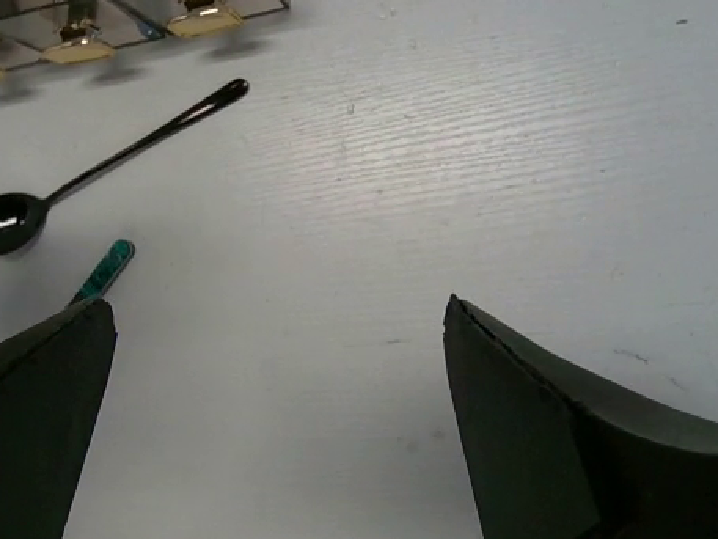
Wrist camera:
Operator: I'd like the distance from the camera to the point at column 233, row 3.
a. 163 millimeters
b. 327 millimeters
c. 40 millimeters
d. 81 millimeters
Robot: b
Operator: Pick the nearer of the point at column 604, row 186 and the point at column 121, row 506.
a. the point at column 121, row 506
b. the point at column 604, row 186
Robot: b
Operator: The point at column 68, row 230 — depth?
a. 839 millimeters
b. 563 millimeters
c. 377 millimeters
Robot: c
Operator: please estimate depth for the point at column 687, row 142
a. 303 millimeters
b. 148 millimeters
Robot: a
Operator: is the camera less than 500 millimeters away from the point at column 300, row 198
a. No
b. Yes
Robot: b
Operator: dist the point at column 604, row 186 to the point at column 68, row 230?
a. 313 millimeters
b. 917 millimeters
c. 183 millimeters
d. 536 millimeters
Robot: a
